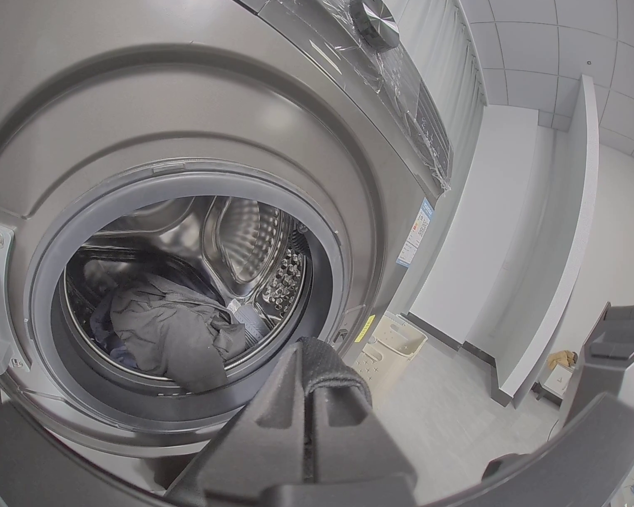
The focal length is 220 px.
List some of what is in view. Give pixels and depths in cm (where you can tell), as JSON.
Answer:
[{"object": "drum", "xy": [179, 318], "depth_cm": 28.9}, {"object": "dark cloth", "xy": [329, 360]}]

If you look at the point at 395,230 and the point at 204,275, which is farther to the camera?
the point at 204,275

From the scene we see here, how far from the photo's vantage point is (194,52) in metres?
0.08

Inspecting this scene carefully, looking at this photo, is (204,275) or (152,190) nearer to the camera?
(152,190)

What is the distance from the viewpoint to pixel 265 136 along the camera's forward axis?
14.0cm

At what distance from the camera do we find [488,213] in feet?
6.37

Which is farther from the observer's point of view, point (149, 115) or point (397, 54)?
point (397, 54)

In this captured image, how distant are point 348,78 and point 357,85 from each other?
1.2 cm

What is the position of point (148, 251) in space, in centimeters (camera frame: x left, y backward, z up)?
(31.9, -34.1, -0.3)

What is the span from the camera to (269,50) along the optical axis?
10.2cm

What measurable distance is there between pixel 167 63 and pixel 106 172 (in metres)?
0.07

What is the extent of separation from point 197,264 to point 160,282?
11.0cm

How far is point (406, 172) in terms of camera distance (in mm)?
248

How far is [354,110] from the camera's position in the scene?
0.532 ft

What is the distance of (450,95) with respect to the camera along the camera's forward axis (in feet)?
4.13

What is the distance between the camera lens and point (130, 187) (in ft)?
0.31

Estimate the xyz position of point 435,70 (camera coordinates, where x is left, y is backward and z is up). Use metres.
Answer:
(-0.816, -1.026, 1.182)

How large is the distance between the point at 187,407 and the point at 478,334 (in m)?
2.72
